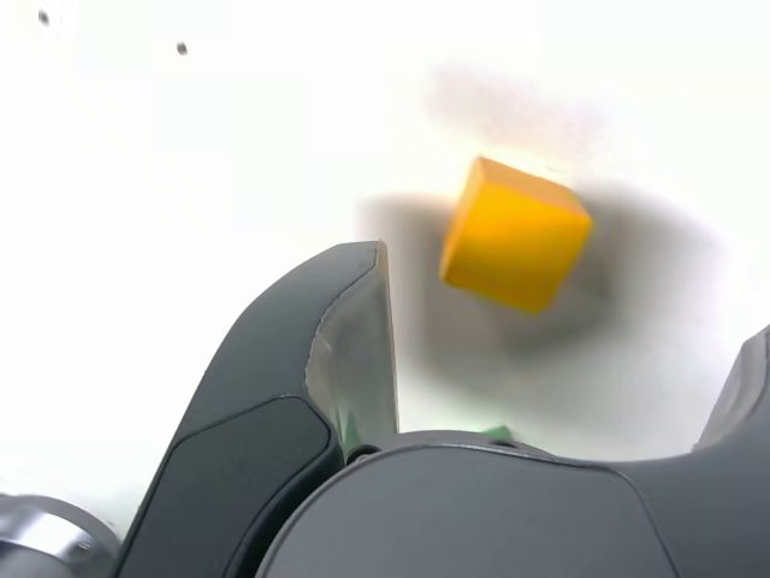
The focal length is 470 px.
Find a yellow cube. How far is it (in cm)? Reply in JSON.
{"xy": [520, 228], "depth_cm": 15.8}
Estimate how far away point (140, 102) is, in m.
0.196
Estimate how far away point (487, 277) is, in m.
0.167
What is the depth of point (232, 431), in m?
0.070
